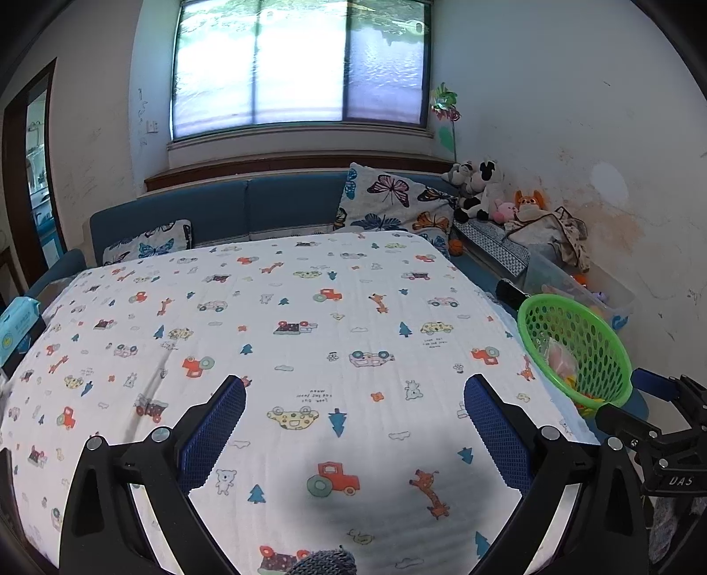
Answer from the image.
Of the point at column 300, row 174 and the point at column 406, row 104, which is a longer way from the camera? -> the point at column 406, row 104
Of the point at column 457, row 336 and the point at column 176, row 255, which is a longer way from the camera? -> the point at column 176, row 255
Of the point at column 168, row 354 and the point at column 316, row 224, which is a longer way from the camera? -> the point at column 316, row 224
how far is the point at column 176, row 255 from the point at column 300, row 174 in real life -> 0.88 m
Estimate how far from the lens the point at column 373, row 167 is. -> 1.52 m
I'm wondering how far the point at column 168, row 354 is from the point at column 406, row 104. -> 2.30 m
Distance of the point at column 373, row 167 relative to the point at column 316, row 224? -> 0.57 m
